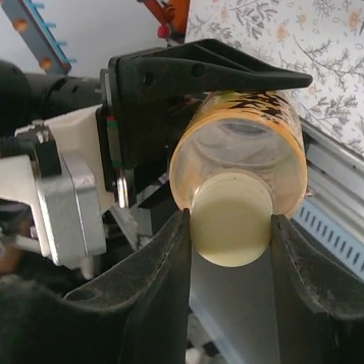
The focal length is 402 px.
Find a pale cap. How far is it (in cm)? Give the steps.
Pixel: (231, 220)
Opposite edges: (231, 171), (231, 266)
Size in the image = 266 - 171 = 95 px
Physical size: about 3.4 cm
Depth = focal length * physical size / size in the image = 402 * 3.4 / 95 = 14.4 cm
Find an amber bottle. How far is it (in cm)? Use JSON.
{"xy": [240, 144], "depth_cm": 17.5}
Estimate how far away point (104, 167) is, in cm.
23.0
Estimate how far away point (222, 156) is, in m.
0.17
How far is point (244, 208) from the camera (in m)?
0.14
